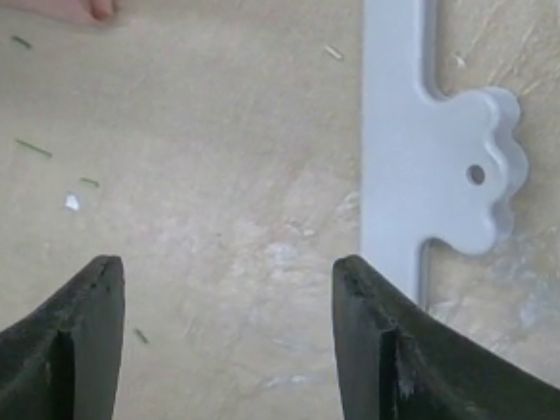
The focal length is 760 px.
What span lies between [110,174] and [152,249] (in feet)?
0.101

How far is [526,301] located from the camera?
0.227 metres

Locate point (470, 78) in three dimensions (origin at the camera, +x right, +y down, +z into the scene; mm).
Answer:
(55, -38, 220)

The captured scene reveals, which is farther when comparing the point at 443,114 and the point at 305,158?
the point at 305,158

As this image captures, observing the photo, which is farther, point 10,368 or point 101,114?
point 101,114

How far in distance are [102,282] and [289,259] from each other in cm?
12.7

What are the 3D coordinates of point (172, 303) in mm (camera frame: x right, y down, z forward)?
(-39, 33, 268)

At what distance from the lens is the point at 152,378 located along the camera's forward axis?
0.276 m

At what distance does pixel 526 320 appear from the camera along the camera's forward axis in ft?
0.748

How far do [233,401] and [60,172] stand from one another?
10.3 cm

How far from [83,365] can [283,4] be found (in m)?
0.158

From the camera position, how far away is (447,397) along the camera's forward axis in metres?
0.081

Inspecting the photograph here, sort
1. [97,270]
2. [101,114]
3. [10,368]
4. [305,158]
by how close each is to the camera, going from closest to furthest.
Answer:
[10,368]
[97,270]
[305,158]
[101,114]

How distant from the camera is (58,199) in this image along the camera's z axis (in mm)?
276

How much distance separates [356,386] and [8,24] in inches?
8.23

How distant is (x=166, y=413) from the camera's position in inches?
10.90

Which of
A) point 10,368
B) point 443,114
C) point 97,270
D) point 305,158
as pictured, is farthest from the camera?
point 305,158

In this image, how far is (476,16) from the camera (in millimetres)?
217

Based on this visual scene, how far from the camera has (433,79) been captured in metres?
0.219

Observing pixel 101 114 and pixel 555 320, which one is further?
pixel 101 114

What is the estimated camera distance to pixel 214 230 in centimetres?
25.7

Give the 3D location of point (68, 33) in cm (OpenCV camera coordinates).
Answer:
(-7.5, -6.2, 26.2)
